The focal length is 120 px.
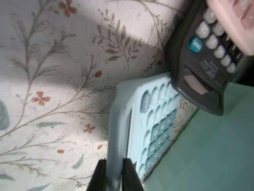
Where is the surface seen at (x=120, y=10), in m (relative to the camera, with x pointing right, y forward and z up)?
(-0.006, 0.107, 0.069)

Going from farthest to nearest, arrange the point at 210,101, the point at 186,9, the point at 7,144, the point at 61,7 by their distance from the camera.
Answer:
the point at 210,101 > the point at 186,9 > the point at 7,144 > the point at 61,7

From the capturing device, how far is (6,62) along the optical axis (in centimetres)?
8.2

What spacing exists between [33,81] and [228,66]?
0.745 feet

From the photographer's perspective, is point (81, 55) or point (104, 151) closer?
point (81, 55)

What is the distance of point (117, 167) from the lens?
7.7 centimetres

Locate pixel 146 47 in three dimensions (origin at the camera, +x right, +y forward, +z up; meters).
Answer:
(0.020, 0.134, 0.048)

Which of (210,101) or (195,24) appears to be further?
(210,101)

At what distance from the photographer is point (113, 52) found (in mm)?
119

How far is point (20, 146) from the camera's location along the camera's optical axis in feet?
0.369

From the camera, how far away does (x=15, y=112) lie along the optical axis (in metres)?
0.099

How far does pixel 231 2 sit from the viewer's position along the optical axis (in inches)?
4.57

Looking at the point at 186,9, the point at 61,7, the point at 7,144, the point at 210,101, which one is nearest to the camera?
the point at 61,7

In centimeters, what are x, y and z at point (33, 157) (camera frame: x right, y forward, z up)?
(-10.5, 12.5, -6.5)

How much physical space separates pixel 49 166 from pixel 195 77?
0.196 m

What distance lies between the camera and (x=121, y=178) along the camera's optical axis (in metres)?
0.082

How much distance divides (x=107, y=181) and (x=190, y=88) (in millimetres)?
111

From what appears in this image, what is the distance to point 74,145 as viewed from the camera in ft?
0.472

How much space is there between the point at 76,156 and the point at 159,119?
114 millimetres

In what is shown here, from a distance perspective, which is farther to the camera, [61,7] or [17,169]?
[17,169]

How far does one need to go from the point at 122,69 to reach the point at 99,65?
25 millimetres

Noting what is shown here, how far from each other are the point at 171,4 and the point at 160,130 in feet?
0.411

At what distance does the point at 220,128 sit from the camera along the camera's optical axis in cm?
19.5
